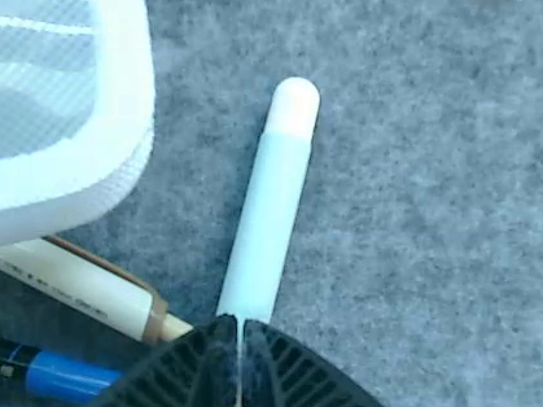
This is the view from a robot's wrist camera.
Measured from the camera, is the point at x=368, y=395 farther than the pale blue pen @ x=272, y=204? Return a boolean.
False
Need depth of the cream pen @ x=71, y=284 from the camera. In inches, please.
5.0 inches
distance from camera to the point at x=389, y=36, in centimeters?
14.7 centimeters
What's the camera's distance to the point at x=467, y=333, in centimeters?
13.3 centimeters
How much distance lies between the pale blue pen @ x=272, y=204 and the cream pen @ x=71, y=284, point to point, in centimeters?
4.7 centimeters
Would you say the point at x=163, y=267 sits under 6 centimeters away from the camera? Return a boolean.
False
